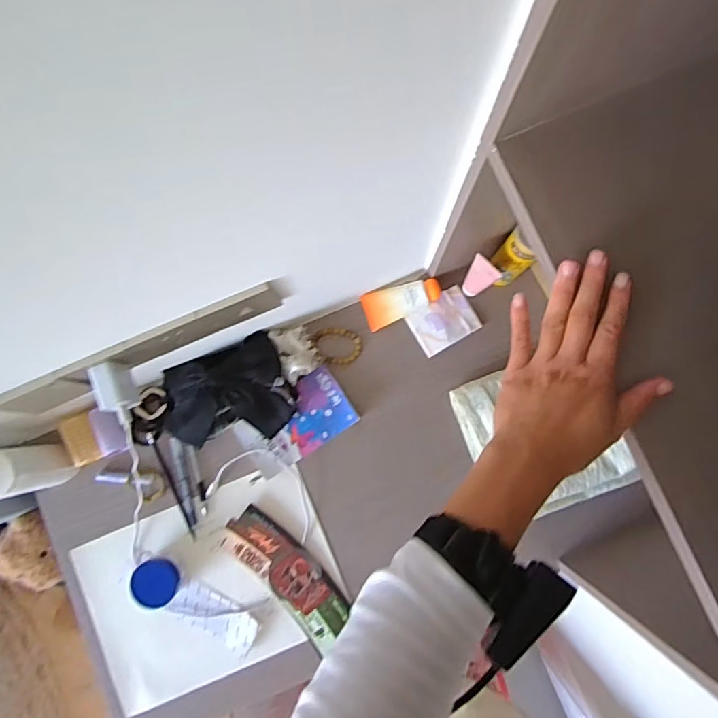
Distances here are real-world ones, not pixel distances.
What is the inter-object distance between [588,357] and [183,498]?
61.4cm

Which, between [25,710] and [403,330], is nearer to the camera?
[403,330]

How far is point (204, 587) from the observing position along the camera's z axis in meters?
0.742

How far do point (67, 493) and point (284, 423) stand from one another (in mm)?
335

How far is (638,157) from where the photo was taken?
39.1 centimetres

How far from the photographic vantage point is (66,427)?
2.349 ft

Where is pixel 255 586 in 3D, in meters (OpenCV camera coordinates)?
(-0.152, 0.333, 0.737)

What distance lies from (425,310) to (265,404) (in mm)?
279

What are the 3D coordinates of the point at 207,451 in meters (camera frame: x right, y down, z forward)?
(-0.228, 0.138, 0.756)

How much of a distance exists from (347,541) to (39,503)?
460mm

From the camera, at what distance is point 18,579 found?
770 millimetres

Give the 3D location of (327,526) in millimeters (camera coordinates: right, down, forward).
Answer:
(-47, 249, 748)

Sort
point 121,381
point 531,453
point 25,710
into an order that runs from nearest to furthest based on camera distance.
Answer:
point 531,453, point 121,381, point 25,710

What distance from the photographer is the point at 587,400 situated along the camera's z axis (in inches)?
13.87

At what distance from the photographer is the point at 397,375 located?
77.2cm

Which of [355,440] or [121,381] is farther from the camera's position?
[355,440]

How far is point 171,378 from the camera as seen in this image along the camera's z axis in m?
0.740

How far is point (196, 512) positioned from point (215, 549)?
0.197ft

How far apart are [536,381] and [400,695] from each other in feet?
0.736

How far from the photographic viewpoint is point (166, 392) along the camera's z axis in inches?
29.61

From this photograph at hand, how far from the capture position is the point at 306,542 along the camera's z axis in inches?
29.16

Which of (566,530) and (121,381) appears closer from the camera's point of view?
(121,381)

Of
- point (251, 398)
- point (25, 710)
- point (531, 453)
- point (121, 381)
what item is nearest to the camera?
point (531, 453)
